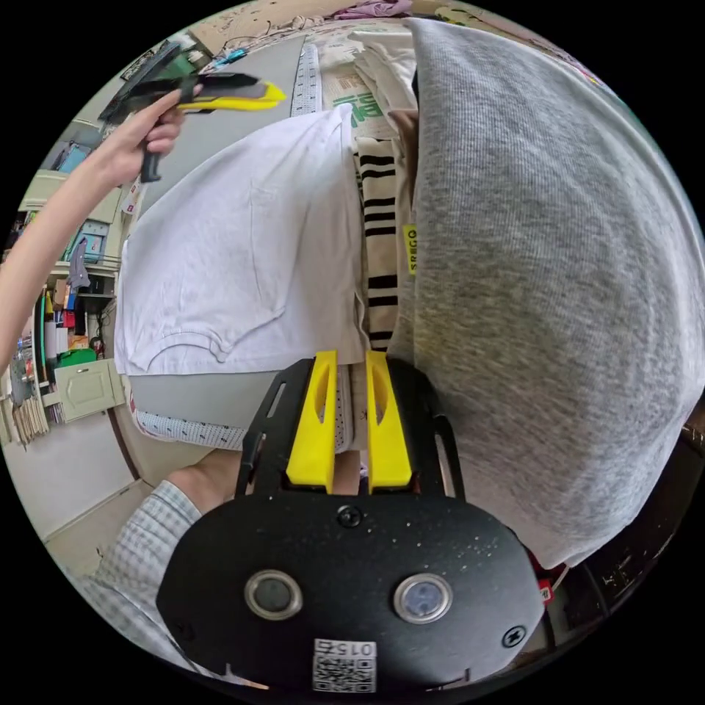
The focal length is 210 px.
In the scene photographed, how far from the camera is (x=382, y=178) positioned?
181 mm

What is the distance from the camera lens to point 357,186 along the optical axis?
0.666 ft

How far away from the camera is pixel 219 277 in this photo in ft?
0.787

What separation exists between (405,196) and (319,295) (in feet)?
0.479

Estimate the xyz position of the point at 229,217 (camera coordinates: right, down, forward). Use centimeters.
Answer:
(-18.1, -20.6, 22.4)

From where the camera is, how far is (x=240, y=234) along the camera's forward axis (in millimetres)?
226

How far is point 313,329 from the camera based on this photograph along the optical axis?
0.762 feet

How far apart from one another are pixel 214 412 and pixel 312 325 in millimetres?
233

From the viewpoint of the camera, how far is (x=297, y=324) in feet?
0.772

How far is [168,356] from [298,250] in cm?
28.7

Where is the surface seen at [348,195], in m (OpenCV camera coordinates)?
(-0.008, -0.197, 0.203)

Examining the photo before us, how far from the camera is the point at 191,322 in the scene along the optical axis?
253 millimetres

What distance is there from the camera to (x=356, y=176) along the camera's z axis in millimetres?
202

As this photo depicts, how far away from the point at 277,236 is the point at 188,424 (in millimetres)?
360

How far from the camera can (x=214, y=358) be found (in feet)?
0.859

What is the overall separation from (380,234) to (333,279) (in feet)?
0.236

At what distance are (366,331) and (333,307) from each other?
0.146 ft

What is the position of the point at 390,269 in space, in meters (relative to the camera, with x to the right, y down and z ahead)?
(0.038, -0.098, 0.210)
